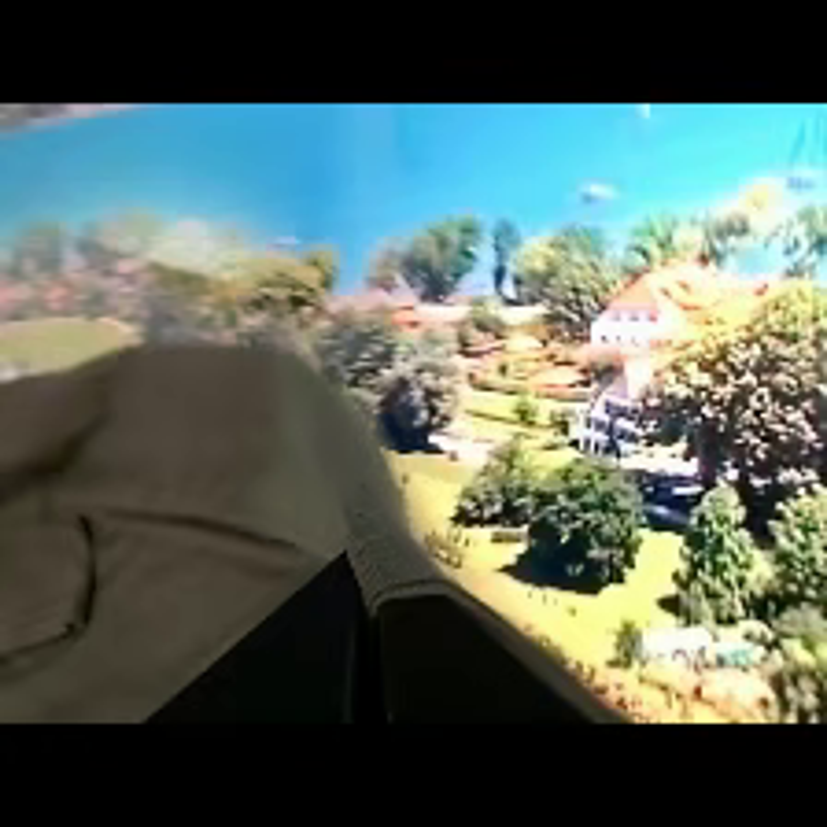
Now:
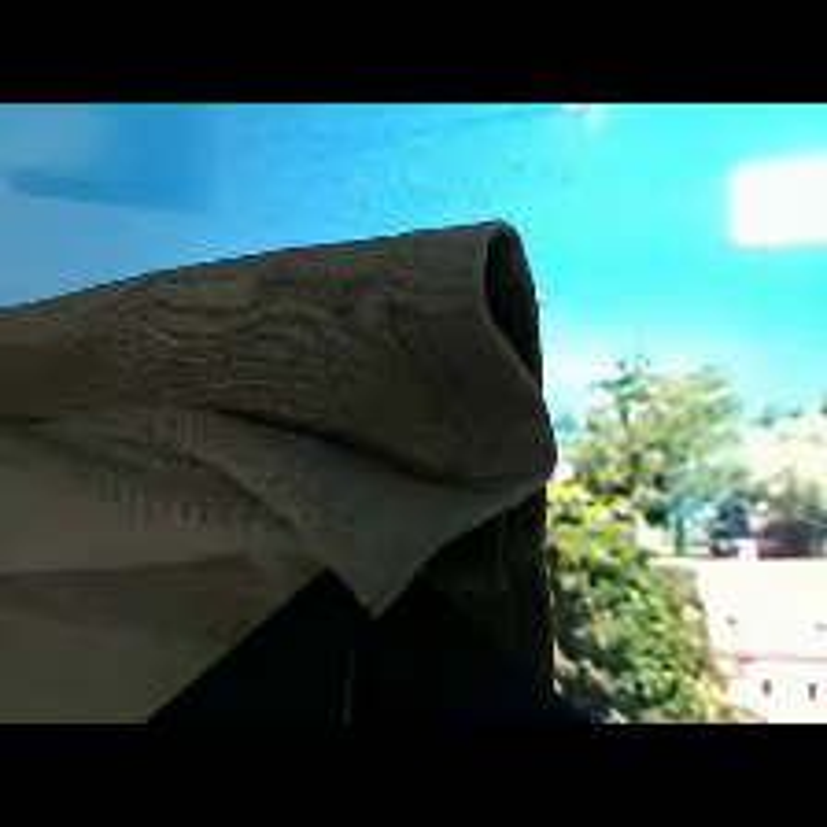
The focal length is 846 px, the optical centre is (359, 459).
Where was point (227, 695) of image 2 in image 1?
on the gripper
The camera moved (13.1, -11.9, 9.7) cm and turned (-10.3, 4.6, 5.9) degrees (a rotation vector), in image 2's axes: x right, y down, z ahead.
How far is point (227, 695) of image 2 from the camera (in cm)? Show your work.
Match in image 1: it moves with the camera, so can't triangulate
Depth by eye ≈ 12.7 cm
